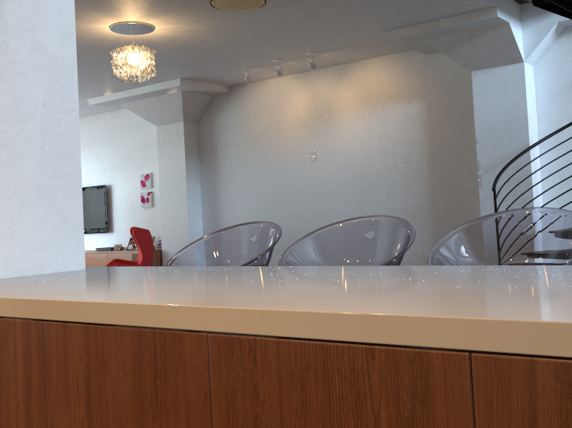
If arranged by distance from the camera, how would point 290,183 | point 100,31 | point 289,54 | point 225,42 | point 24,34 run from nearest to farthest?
point 24,34 → point 100,31 → point 225,42 → point 289,54 → point 290,183

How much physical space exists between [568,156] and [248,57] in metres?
3.88

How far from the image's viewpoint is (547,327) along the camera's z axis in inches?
39.4

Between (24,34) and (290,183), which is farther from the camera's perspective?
(290,183)

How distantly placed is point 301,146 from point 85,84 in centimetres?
306

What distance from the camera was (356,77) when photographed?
354 inches

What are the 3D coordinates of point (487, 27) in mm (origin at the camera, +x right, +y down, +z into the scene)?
(2109, -1956, 7183)

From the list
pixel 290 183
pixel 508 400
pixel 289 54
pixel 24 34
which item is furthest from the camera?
pixel 290 183

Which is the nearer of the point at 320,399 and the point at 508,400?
the point at 508,400

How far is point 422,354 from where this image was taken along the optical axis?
3.71ft

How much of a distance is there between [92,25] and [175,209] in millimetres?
4260

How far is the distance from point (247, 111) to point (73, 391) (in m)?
8.67

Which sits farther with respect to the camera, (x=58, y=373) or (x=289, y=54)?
(x=289, y=54)

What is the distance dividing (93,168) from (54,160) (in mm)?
9867

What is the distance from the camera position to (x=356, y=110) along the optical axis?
902 centimetres

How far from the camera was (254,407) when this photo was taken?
1354 millimetres

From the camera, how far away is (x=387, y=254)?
2725mm

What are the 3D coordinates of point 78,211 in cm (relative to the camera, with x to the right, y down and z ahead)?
(-85, -1, 292)

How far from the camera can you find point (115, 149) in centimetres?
1200

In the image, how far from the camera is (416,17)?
7.05 metres

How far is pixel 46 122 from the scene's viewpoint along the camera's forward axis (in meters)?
2.81

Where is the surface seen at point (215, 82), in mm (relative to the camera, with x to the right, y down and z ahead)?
(-999, -1873, 9956)

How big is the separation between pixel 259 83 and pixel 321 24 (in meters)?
2.97
